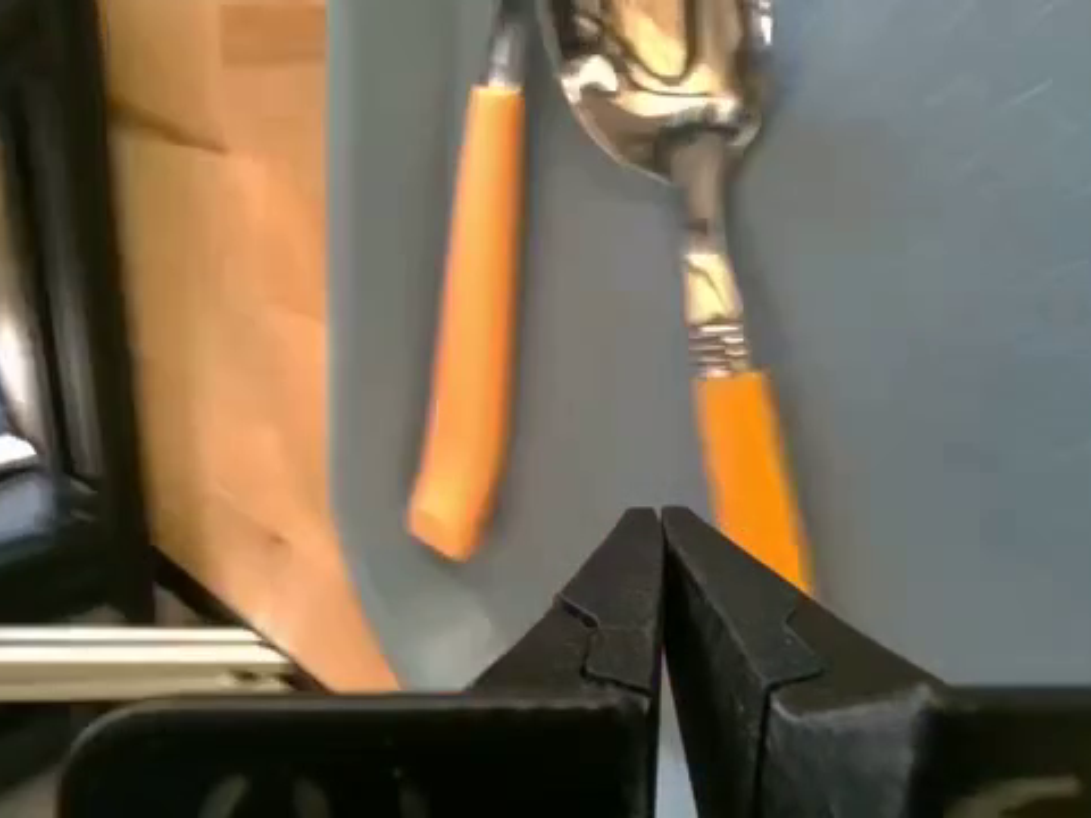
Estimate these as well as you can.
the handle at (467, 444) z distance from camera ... 18.1 centimetres.
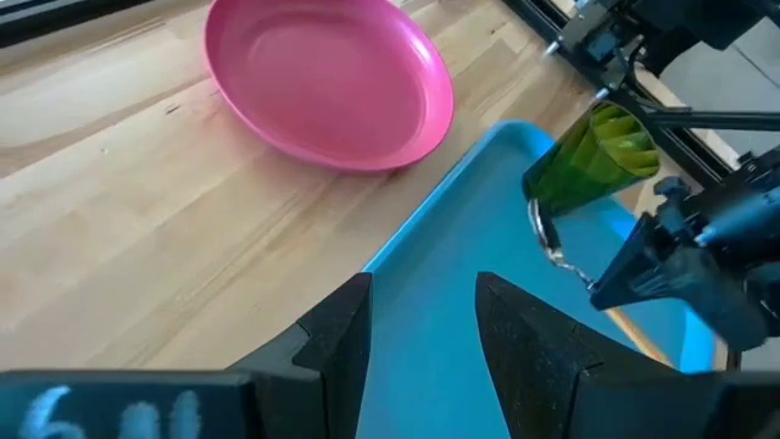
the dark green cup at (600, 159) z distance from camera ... 37.0 centimetres.
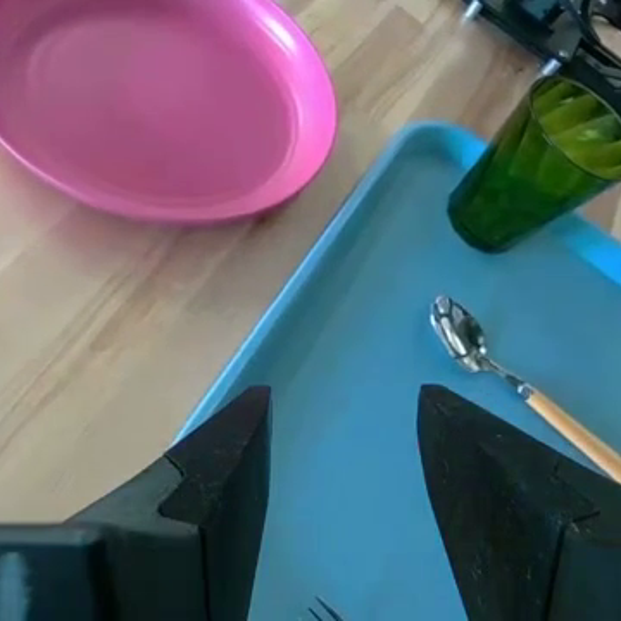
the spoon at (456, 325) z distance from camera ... 39.6 centimetres.
